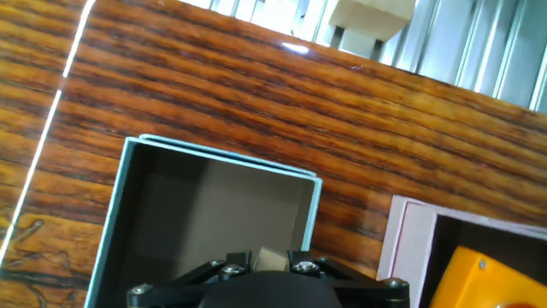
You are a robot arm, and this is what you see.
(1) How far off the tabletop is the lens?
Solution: 14.2 in
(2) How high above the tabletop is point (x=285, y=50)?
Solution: 0.0 in
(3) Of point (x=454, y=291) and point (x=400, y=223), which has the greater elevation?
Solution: Point (x=454, y=291)
